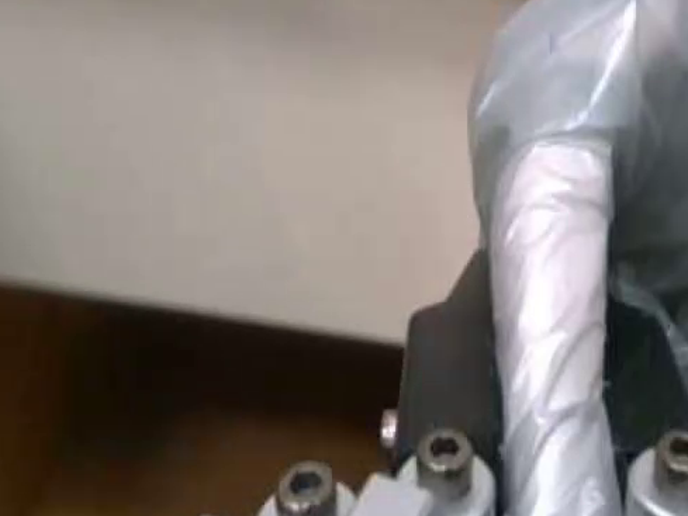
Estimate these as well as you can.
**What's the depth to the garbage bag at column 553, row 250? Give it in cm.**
10.7 centimetres

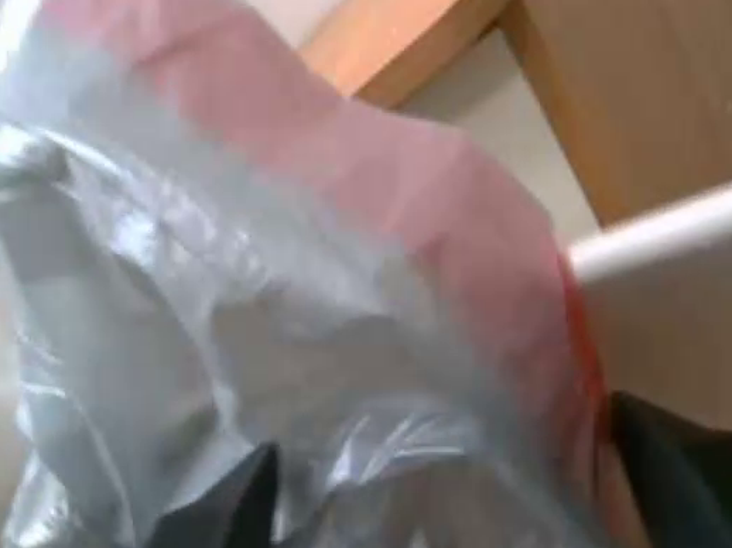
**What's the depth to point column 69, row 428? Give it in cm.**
13.2 centimetres

